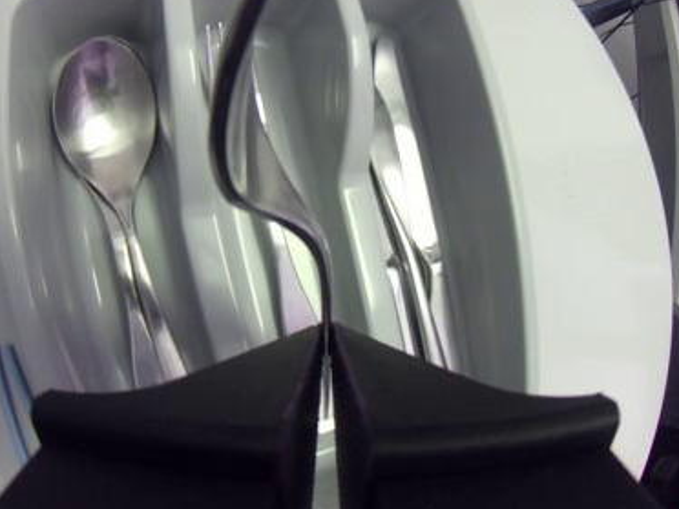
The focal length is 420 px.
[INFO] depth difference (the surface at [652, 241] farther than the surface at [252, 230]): 16.5 cm
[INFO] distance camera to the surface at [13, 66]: 9.3 cm
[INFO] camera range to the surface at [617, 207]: 30.5 cm
